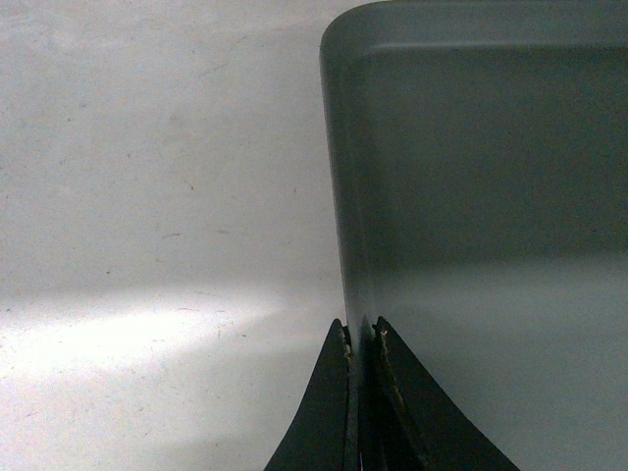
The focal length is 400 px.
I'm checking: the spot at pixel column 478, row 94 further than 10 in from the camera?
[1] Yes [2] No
[2]
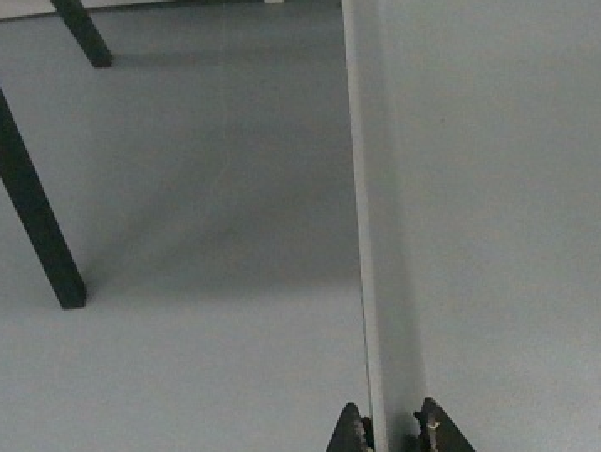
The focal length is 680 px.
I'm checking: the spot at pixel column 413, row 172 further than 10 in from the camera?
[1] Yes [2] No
[2]
